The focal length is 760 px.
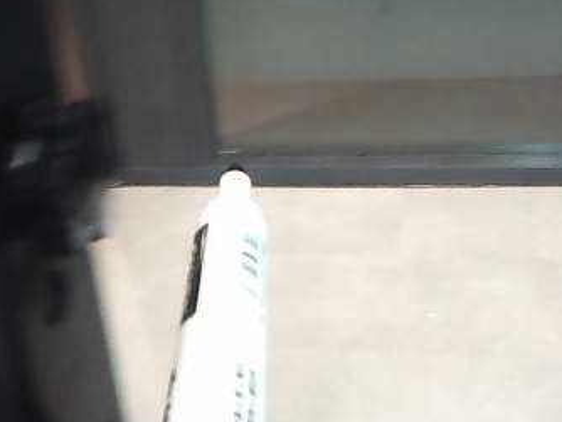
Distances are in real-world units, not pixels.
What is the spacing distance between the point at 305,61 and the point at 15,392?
1.741 metres

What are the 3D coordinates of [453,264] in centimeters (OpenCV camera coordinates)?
(37.1, 11.6, 165.5)

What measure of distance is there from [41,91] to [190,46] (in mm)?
1715

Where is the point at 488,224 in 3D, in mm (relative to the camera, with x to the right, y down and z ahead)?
(485, 31, 1795)

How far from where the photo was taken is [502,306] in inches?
60.18

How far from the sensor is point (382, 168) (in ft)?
6.264

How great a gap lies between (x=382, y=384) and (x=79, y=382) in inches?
49.92

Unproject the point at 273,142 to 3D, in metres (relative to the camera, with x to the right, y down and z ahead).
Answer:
(-0.019, -0.175, 1.926)

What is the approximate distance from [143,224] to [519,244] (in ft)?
2.817

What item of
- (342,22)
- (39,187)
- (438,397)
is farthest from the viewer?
(342,22)

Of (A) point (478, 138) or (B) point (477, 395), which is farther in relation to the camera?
(A) point (478, 138)

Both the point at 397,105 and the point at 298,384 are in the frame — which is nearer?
the point at 298,384

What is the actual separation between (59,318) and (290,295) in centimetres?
147.2

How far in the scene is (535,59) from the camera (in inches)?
70.02

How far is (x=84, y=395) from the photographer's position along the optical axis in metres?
0.135

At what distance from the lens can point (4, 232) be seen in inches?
4.16

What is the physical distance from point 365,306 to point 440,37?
0.661 metres

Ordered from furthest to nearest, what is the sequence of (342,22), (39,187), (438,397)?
(342,22) > (438,397) > (39,187)

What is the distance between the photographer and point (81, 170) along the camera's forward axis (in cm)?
10.9

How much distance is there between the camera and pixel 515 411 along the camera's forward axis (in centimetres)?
129.4

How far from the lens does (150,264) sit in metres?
1.641

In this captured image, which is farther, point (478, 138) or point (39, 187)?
point (478, 138)

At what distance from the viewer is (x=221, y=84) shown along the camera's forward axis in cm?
186.0
